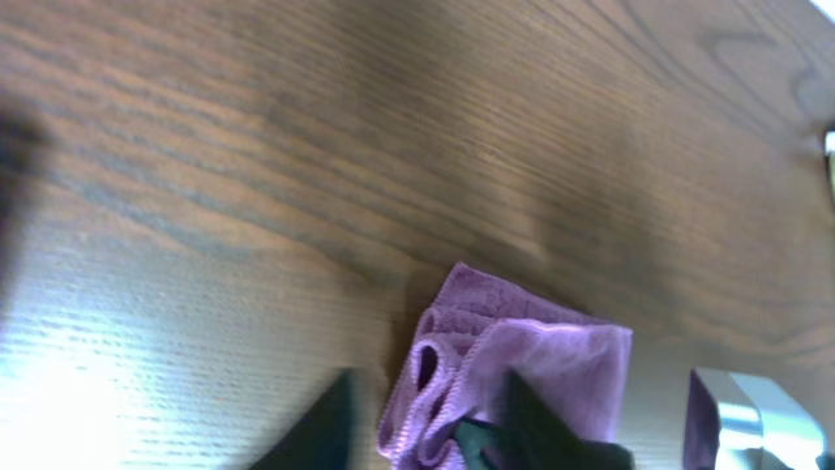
The left/right displacement of the purple cloth at 493,330 relative to the tool tip is 3.5 cm right.
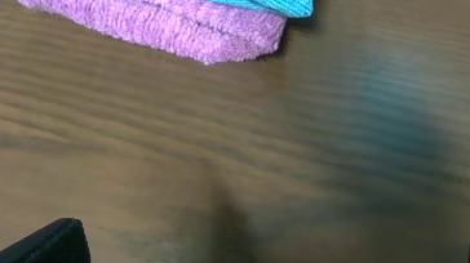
The left/right displacement of the purple cloth at 146,14 relative to the tool tip is 6.4 cm left.
